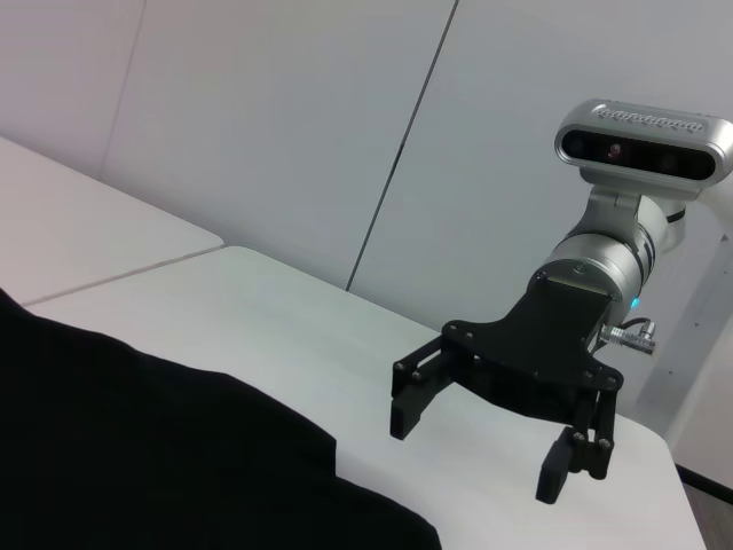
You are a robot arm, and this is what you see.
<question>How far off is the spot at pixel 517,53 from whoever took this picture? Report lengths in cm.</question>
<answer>82.4 cm</answer>
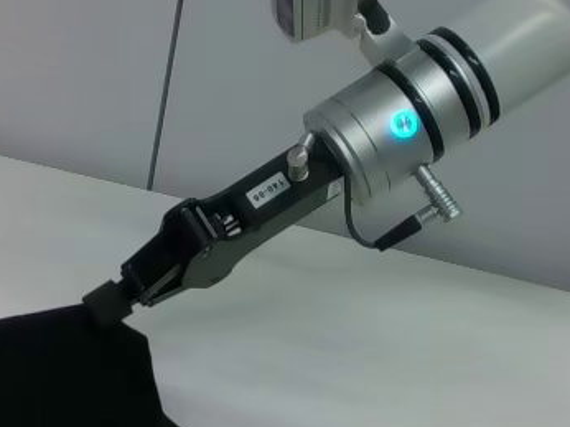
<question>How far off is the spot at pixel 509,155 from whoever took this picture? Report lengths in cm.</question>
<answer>80.8 cm</answer>
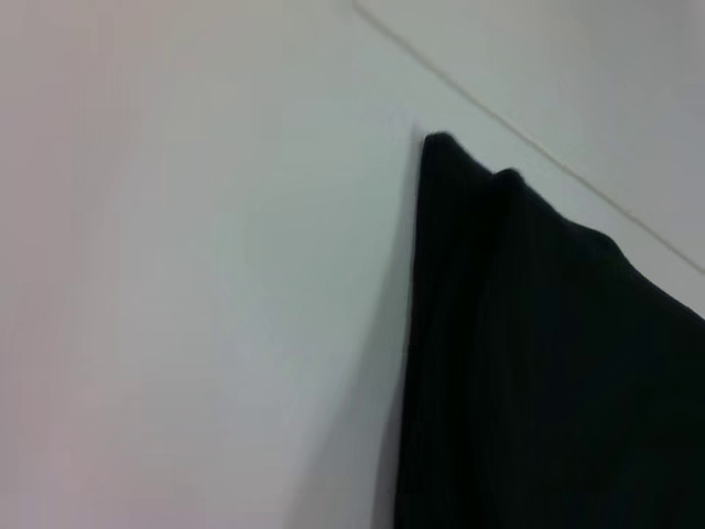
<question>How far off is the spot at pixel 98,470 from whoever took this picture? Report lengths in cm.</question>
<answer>16.3 cm</answer>
